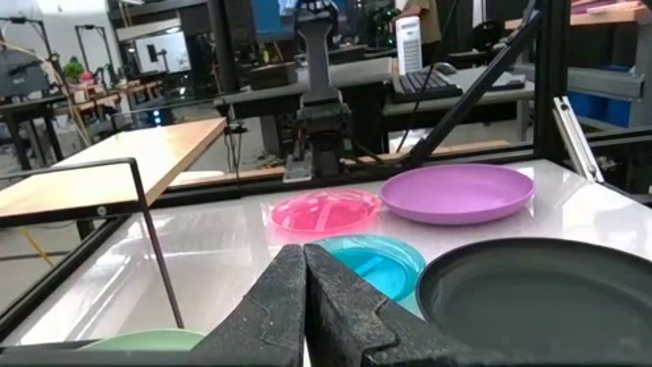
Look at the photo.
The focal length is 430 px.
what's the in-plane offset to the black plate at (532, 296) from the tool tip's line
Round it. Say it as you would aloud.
Right: twenty-two centimetres, then down: fifteen centimetres
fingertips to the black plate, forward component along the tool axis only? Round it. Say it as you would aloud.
Twenty-two centimetres
